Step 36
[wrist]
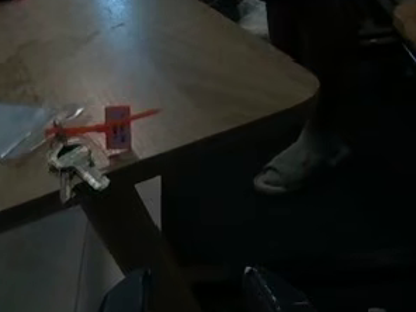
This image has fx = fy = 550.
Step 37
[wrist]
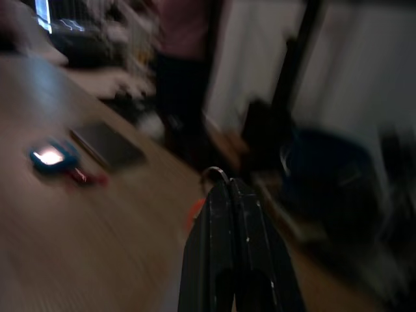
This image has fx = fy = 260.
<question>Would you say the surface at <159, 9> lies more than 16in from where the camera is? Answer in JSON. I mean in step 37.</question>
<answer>{"answer": true}</answer>
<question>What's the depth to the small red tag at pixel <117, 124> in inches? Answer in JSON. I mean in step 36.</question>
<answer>{"answer_in": 14.3}</answer>
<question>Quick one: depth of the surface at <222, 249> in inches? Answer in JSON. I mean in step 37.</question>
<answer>{"answer_in": 2.8}</answer>
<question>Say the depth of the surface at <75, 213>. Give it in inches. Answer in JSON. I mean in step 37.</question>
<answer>{"answer_in": 14.9}</answer>
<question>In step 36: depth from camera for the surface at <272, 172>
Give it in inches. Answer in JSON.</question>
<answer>{"answer_in": 47.8}</answer>
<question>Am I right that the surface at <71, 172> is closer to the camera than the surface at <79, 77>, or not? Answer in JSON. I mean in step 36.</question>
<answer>{"answer": true}</answer>
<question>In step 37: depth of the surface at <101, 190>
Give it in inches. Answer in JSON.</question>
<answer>{"answer_in": 16.8}</answer>
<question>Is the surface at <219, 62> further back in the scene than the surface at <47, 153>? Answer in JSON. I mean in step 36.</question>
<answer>{"answer": true}</answer>
